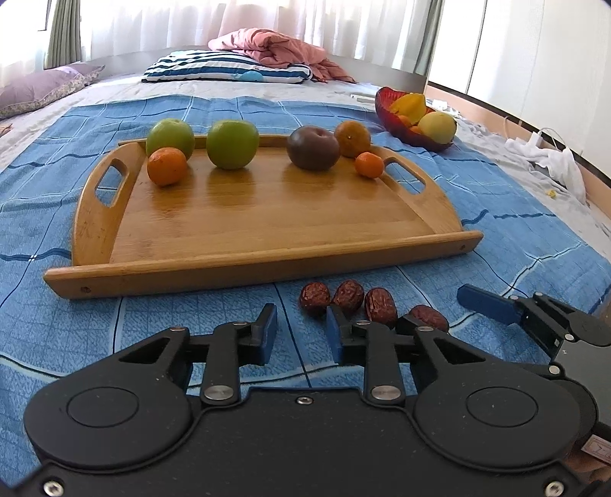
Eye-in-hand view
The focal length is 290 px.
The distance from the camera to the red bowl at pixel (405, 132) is 55 cm.
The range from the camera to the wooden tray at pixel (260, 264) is 18 cm.
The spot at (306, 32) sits 136 cm from the camera.
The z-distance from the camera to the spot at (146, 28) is 107 cm.
